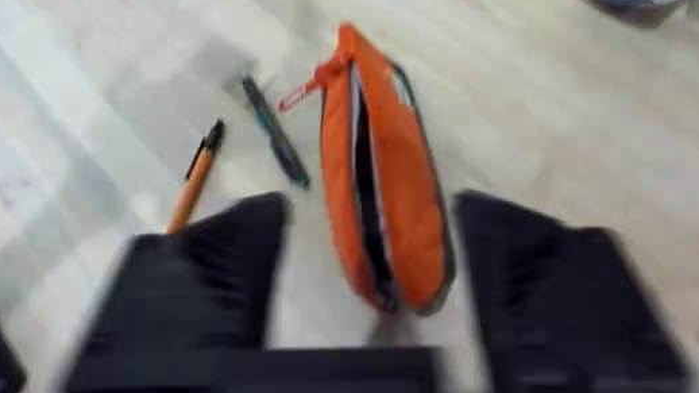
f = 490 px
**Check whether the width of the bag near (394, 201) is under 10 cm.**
Yes.

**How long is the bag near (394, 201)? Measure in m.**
0.203 m.

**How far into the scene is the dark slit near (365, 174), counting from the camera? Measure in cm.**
32.2 cm.

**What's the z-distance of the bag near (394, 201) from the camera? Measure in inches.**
13.1 in.

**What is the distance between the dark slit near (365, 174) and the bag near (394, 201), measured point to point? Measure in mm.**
29 mm.

